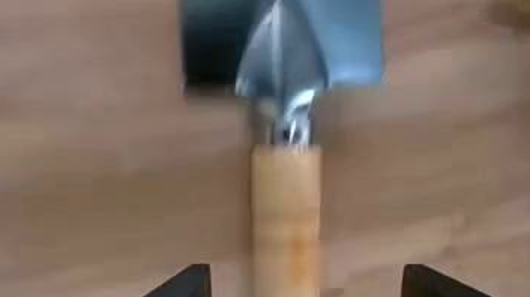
The blade near (281, 75): how wide? No need to be exact.
0.02 metres
What is the true 3D distance from the blade near (281, 75) to the wooden handle near (284, 167)? No need to be exact.
0.02 metres
How far does the camera sit from the wooden handle? No need to be exact.
0.12 metres
At what distance from the camera does the blade near (281, 75) appear? No need to be exact.
0.12 metres
